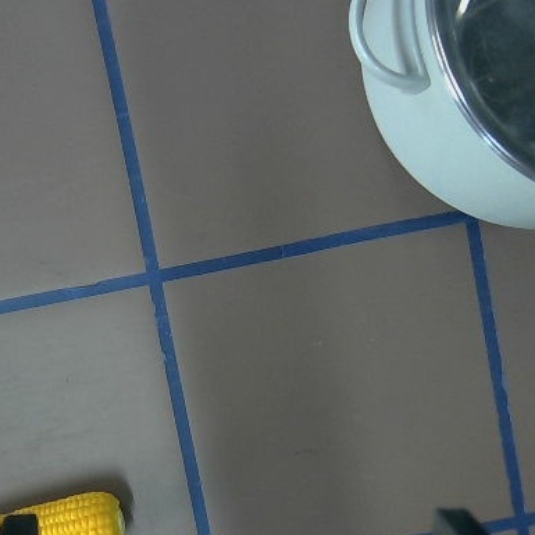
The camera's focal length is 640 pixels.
Question: Would shifting the gripper to the left, as the camera sees it, shrink its sideways misalignment with the lid at <524, 29>? Format: JSON
Answer: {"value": "no"}

Question: If I rotate the picture 90 degrees clockwise, is the gripper below or above the corn at <82, 525>? Format: JSON
Answer: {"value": "below"}

Question: Rotate the picture 90 degrees clockwise. Does the corn at <82, 525> end up below or above the lid at <524, 29>? Format: JSON
Answer: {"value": "above"}

